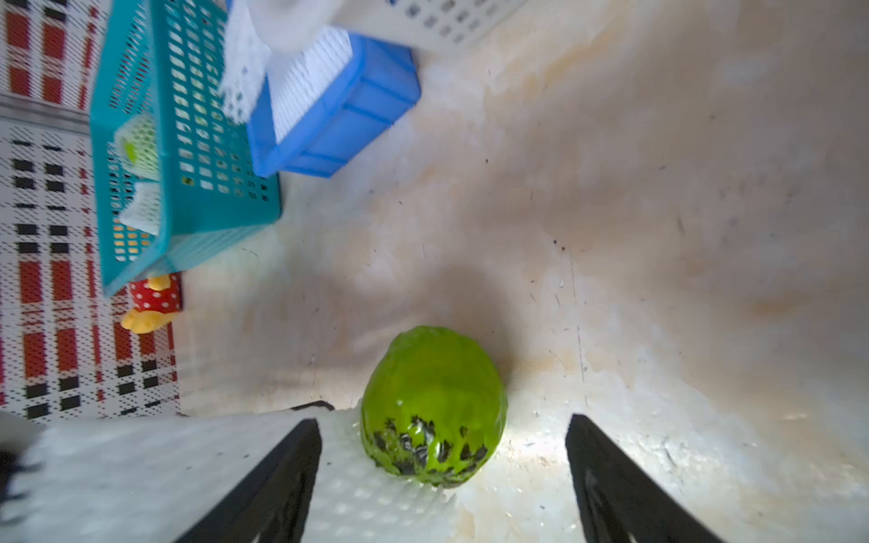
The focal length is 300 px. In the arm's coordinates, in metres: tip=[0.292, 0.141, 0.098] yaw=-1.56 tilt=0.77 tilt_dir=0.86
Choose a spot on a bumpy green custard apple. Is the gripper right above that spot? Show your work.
Bumpy green custard apple: at (436, 394)
Going straight down, the gripper lands at: (537, 368)
Offset right in the picture ≈ -0.023 m
Offset up in the picture ≈ -0.001 m
Picture right, in the arm's axes = (cos(yaw), sin(yaw)) = (cos(-1.56), sin(-1.56)) = (0.011, -1.000)
Picture up, in the arm's axes = (-sin(yaw), cos(yaw)) = (1.000, 0.011)
Move = offset right · picture right + offset up · picture up = -0.023 · (0.011, -1.000) + (-0.001) · (1.000, 0.011) = (-0.001, 0.023) m
New position = tip + move = (0.292, 0.141) + (-0.001, 0.023) = (0.291, 0.164) m
Distance to move = √((-0.001)² + 0.023²) = 0.023 m
Lined up (within 0.02 m)? 0.023 ≥ 0.02, so no
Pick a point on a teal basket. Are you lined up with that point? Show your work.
Teal basket: at (161, 64)
Going straight down, the gripper lands at: (537, 368)
Offset right in the picture ≈ -0.251 m
Offset up in the picture ≈ 0.196 m
Picture right, in the arm's axes = (cos(yaw), sin(yaw)) = (cos(-1.56), sin(-1.56)) = (0.011, -1.000)
Picture up, in the arm's axes = (-sin(yaw), cos(yaw)) = (1.000, 0.011)
Move = offset right · picture right + offset up · picture up = -0.251 · (0.011, -1.000) + 0.196 · (1.000, 0.011) = (0.193, 0.253) m
New position = tip + move = (0.292, 0.141) + (0.193, 0.253) = (0.485, 0.394) m
Distance to move = √(0.193² + 0.253²) = 0.318 m
Lined up (within 0.02 m)? 0.318 ≥ 0.02, so no
